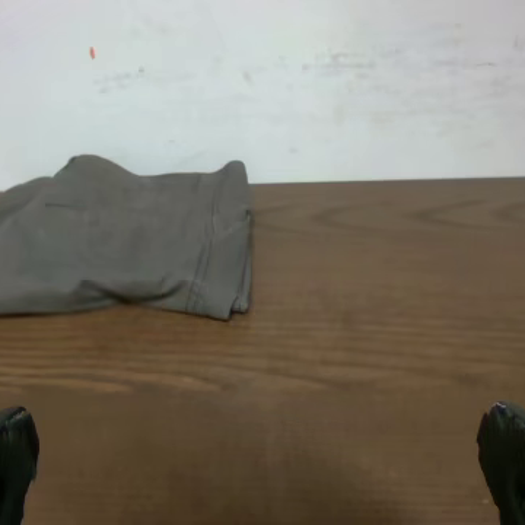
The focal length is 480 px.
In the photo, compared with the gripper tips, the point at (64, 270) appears higher.
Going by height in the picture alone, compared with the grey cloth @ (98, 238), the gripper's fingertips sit lower.
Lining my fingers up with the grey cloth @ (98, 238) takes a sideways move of 149 millimeters to the left.
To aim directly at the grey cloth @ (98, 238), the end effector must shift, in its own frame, down.
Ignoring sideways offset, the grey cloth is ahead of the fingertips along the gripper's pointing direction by 335 millimeters.
